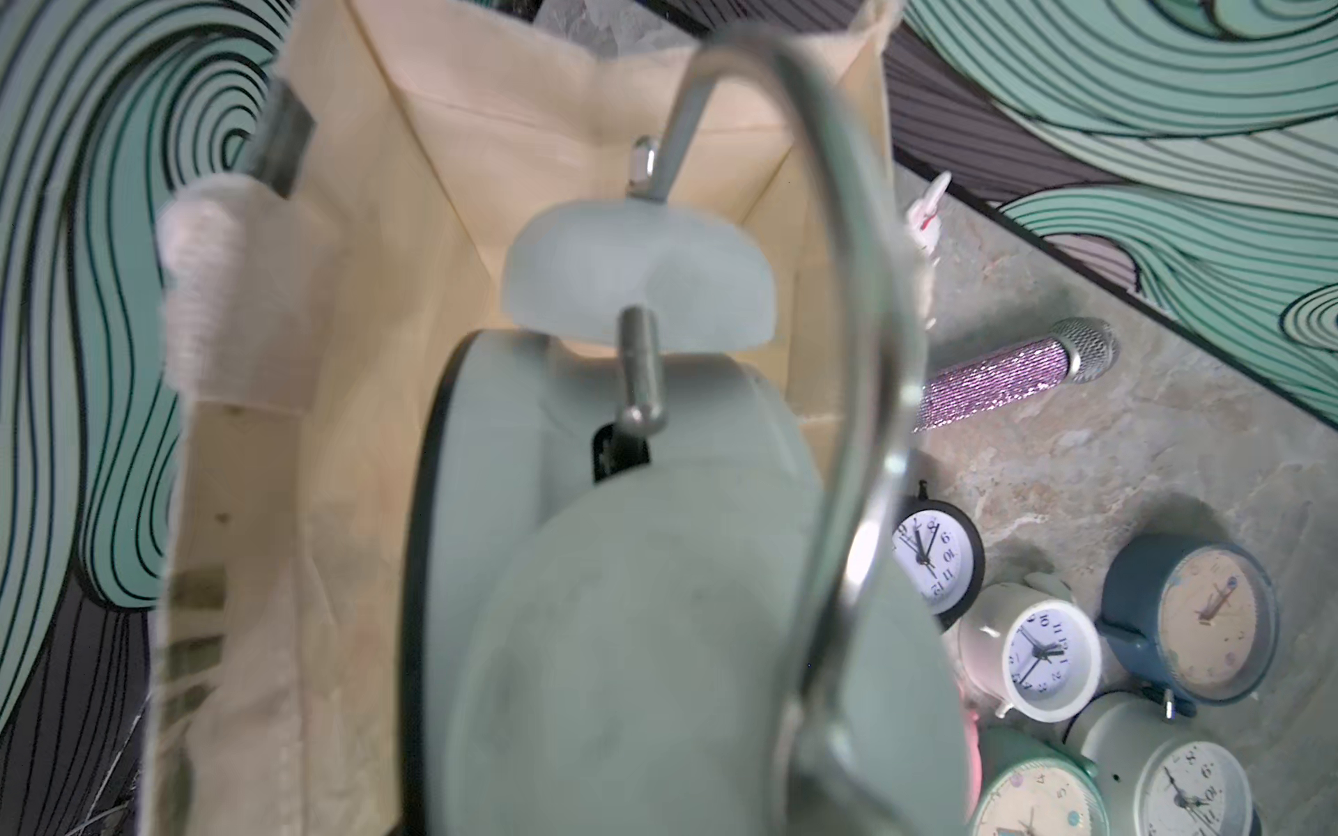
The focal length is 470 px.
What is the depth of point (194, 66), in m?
0.205
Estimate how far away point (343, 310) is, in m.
0.118
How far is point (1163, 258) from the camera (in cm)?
39.7
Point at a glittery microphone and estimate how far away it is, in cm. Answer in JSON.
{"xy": [1075, 352], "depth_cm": 36.0}
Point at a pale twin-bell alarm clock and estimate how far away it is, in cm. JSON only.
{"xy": [1028, 642], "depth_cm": 36.2}
